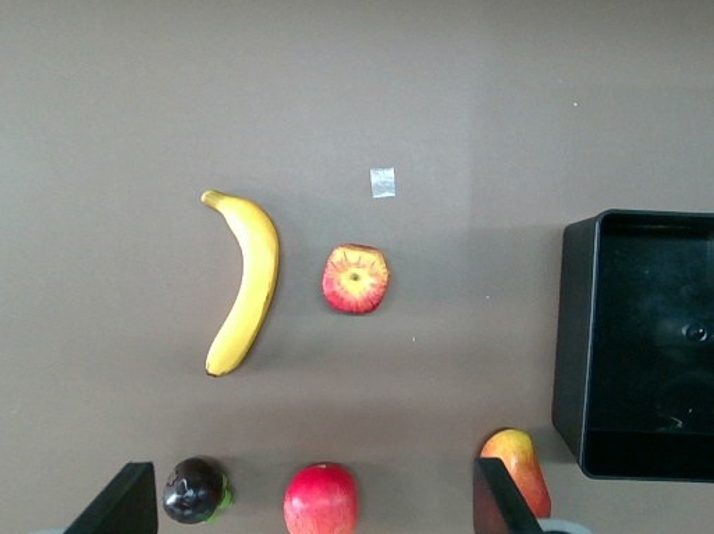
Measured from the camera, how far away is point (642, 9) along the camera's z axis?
1.825 feet

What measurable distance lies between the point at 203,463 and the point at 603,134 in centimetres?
53.9

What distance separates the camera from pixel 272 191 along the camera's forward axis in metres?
0.57

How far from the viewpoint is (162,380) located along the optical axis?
22.68 inches

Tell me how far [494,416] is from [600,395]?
0.378 ft

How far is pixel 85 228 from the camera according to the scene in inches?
22.35

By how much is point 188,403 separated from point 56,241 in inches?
8.80

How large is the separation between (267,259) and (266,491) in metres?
0.26

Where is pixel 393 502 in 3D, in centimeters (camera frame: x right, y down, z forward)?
(3.9, 25.5, 58.2)

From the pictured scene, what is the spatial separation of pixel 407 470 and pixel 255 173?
35.7cm

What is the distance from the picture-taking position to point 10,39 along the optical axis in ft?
1.83

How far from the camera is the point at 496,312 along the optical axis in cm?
57.2

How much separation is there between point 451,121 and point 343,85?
4.68 inches

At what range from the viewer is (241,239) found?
541mm

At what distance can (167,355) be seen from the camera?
57.5 centimetres

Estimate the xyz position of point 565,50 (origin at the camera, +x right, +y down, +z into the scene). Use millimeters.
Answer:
(216, -224, 558)

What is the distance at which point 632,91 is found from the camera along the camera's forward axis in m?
0.56

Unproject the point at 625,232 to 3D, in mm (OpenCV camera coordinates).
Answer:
(282, -36, 567)
